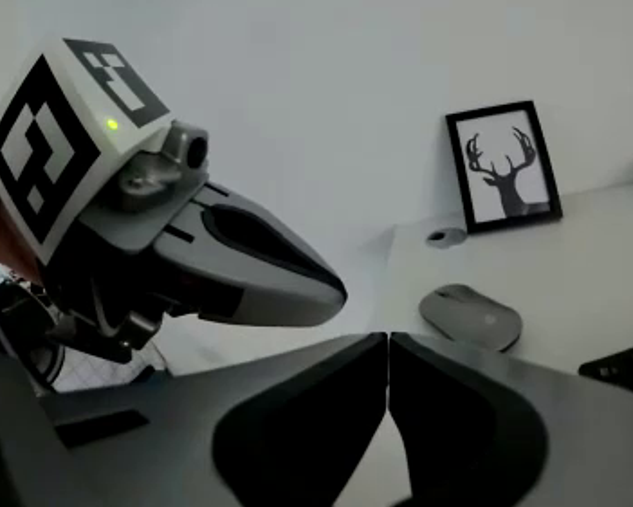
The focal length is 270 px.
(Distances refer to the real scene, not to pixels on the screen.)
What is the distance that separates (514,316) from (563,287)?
0.255 feet

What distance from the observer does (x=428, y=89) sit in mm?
369

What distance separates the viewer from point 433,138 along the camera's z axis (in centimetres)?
40.4

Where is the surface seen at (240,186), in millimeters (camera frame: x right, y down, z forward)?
(-167, -139, 591)

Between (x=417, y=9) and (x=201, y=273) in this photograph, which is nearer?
(x=201, y=273)

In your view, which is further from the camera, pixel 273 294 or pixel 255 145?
pixel 255 145

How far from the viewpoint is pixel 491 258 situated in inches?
11.88

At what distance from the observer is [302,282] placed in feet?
0.489

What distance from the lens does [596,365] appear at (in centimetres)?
11.9

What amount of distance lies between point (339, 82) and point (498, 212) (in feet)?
1.145

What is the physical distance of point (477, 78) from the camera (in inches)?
12.92

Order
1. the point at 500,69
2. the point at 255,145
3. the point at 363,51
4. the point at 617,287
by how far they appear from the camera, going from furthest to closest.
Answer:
1. the point at 255,145
2. the point at 363,51
3. the point at 500,69
4. the point at 617,287

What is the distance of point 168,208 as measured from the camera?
0.130 m

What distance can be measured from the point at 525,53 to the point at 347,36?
0.309 m

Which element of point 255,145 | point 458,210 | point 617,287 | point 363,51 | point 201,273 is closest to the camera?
point 201,273

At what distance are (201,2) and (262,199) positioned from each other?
1.450 ft

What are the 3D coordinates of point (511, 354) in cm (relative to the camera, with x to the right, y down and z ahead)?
(15.2, 9.1, 18.5)

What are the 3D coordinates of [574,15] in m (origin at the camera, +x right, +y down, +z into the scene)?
(0.394, -0.379, 0.201)

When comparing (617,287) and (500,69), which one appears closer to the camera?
(617,287)

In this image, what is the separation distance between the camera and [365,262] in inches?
22.24

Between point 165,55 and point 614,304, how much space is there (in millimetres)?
871

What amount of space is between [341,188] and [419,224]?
6.42 inches

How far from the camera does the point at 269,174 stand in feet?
1.812
